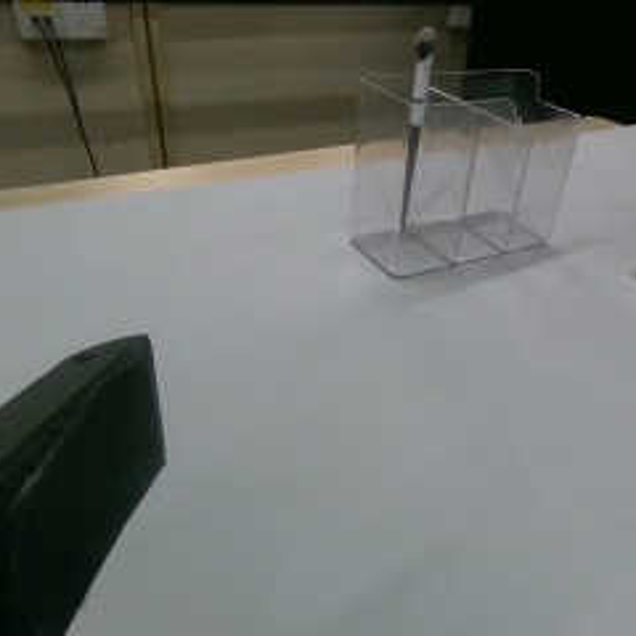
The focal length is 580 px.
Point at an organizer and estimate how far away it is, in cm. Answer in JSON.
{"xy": [496, 141], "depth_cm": 31.5}
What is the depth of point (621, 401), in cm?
26.3
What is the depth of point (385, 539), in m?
0.20
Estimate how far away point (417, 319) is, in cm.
30.5
